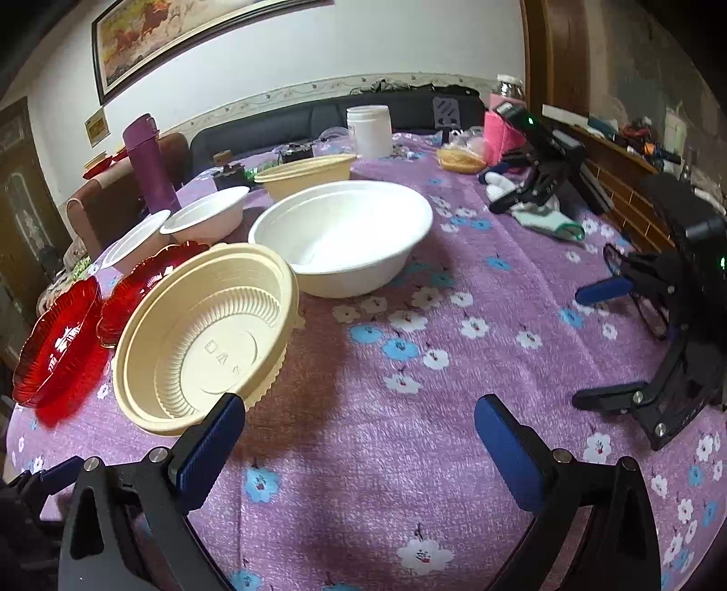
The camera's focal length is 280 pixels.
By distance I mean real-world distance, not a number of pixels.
| point (208, 475)–point (422, 222) distance | 20.1 centimetres |
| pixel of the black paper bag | no black paper bag in view |
| 3D dist the cream bowl @ (205, 337) to point (150, 316) | 5.0 centimetres |
| camera-to-point (182, 163) distance | 141.4 centimetres |
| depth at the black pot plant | not in this picture |
| large white bowl (x, y) | (341, 237) |
